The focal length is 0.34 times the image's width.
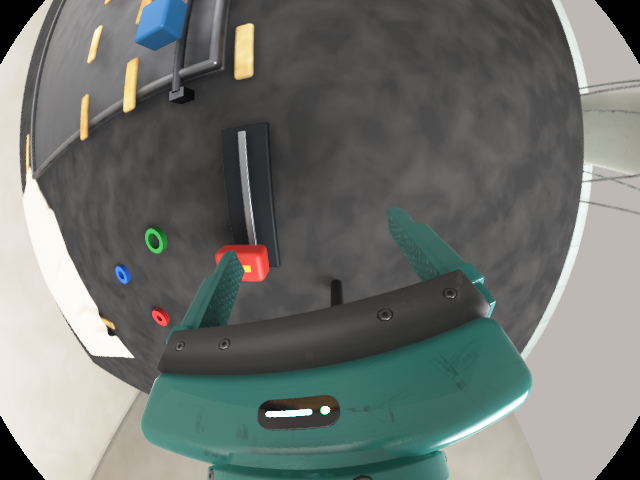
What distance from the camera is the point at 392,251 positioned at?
0.746 feet

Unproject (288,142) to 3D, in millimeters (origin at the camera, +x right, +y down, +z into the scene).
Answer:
(-30, -92, 193)

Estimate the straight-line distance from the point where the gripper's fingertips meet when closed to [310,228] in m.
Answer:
0.071

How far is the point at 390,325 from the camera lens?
0.175 feet

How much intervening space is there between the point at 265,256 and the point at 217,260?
0.043 meters

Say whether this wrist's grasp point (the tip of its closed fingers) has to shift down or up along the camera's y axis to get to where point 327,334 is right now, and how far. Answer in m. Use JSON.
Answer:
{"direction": "down", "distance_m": 0.024}

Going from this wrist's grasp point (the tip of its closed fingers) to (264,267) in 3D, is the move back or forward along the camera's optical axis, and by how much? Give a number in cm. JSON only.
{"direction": "forward", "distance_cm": 3.2}

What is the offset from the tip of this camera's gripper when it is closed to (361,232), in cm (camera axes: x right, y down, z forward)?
(4.8, -0.9, 6.9)

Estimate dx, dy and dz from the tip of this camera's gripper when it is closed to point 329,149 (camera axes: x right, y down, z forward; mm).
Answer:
(15, -86, 41)

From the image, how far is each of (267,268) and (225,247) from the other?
0.044 meters

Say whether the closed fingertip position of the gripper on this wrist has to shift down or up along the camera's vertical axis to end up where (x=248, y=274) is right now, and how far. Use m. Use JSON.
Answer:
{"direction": "down", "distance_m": 0.028}

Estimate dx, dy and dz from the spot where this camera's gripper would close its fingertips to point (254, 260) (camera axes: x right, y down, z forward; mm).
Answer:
(-48, 15, 23)

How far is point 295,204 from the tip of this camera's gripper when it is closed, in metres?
0.074

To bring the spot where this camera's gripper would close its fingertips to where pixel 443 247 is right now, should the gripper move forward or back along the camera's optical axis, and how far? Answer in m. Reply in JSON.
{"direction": "back", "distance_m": 0.060}

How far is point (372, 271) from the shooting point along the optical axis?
237mm

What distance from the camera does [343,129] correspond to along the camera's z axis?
186 mm

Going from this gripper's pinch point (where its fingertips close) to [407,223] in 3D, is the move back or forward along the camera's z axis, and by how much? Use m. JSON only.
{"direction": "back", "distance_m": 0.032}

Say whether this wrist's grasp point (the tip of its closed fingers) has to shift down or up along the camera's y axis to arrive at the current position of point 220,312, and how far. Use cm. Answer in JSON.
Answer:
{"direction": "down", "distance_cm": 4.0}

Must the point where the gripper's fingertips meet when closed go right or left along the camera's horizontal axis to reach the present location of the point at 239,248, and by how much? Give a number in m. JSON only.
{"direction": "left", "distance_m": 0.065}

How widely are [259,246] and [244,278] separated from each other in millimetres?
31
